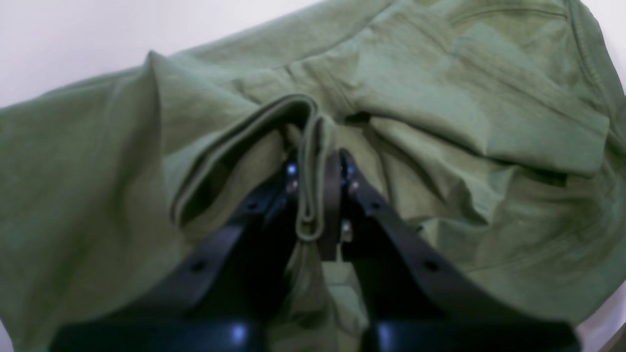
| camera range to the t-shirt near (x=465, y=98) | 19.5 centimeters |
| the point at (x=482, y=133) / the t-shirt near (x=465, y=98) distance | 2.9 centimeters |
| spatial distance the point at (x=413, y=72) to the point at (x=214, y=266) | 18.8 centimeters |
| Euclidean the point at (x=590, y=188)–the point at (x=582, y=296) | 7.1 centimeters |
